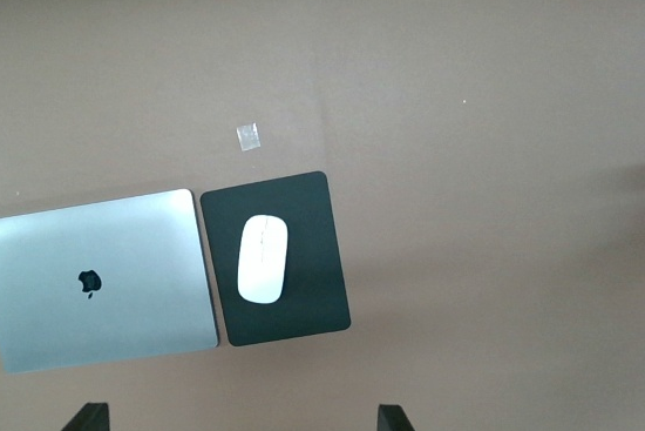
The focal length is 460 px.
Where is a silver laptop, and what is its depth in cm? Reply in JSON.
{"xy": [99, 282], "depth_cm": 59.8}
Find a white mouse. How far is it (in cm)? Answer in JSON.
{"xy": [265, 231], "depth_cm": 57.4}
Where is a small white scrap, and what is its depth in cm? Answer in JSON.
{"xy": [248, 133], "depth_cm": 56.6}
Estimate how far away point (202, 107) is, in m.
0.565
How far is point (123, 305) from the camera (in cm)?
60.0
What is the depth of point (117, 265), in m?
0.593
